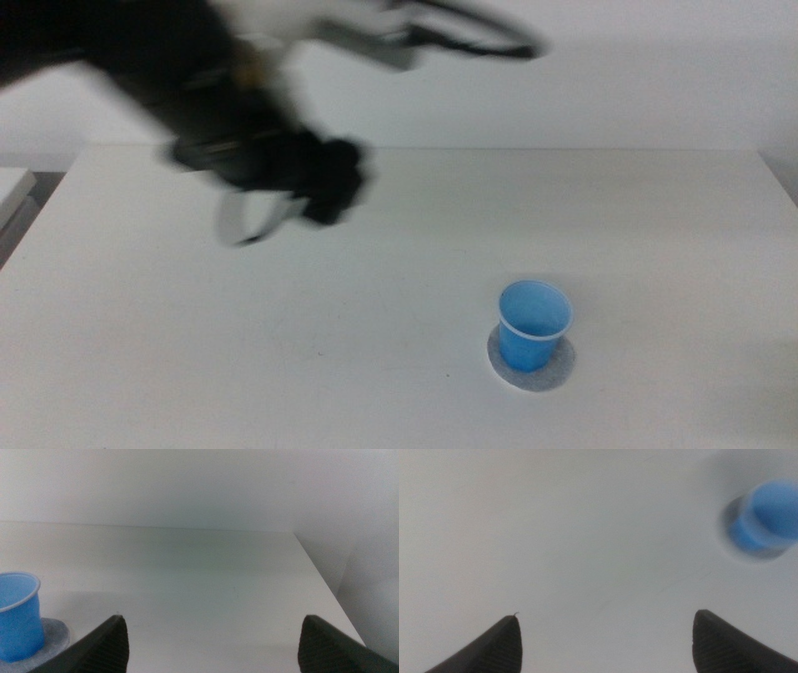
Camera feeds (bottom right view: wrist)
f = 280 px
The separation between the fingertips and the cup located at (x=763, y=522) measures 29.8 cm.
